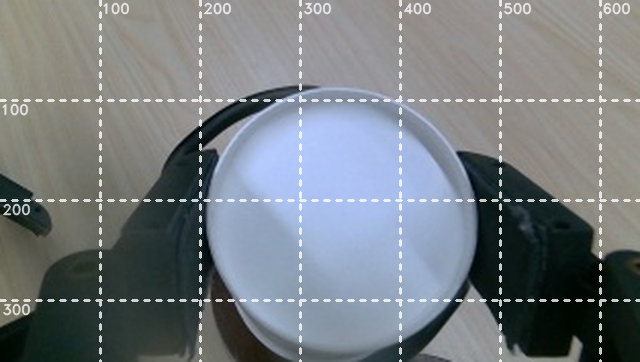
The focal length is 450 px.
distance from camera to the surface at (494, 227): 0.085 m
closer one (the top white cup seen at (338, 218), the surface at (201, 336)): the top white cup seen at (338, 218)
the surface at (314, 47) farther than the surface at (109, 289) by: 0.250 m
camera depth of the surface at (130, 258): 0.068 m
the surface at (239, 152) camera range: 0.088 m
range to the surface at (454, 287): 0.084 m
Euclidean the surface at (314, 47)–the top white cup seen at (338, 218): 0.245 m
